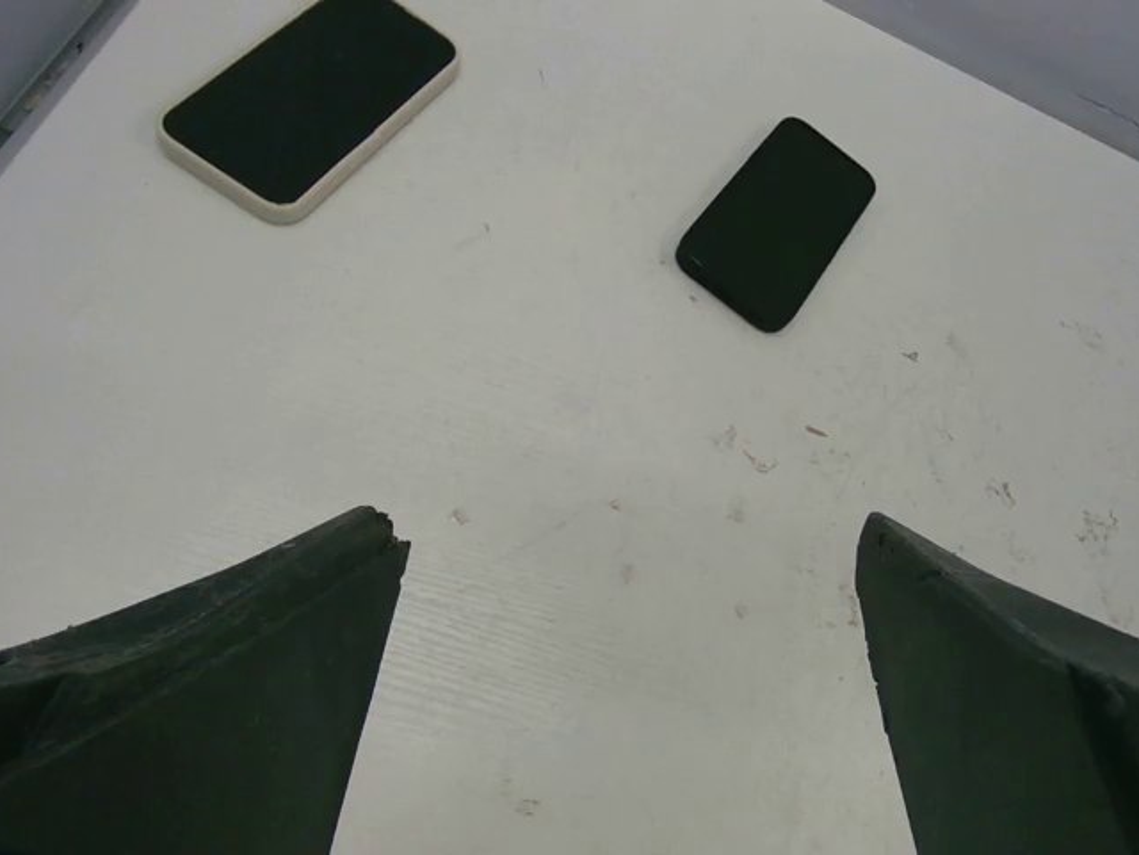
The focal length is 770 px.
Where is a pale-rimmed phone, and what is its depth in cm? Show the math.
Position in the image: (308, 97)
Endpoints: (260, 45), (366, 160)
Apparent size = sqrt((366 - 260)^2 + (160 - 45)^2) = 156 px
Actual size ≈ 7.8 cm
Distance from the camera = focal length * actual size / apparent size = 770 * 7.8 / 156 = 38.5 cm
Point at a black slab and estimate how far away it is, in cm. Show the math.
Position in the image: (776, 223)
Endpoints: (727, 183), (830, 263)
Apparent size = sqrt((830 - 727)^2 + (263 - 183)^2) = 130 px
Actual size ≈ 7.6 cm
Distance from the camera = focal length * actual size / apparent size = 770 * 7.6 / 130 = 45.0 cm
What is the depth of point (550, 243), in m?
0.402
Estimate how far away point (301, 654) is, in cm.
10.9
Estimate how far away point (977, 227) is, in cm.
52.3
